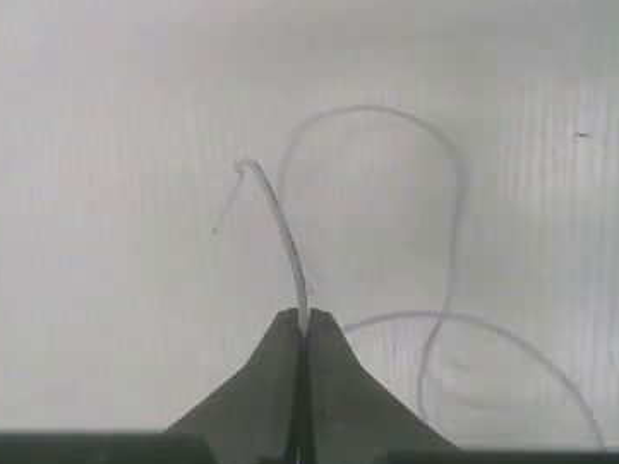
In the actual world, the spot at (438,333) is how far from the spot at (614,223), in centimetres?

8.7 cm.

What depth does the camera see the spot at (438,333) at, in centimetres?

29.9 cm.

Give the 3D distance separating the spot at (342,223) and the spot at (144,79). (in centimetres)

11.2 cm.

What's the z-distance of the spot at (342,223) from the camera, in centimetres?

30.0 cm.

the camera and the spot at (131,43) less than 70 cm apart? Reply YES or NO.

YES.

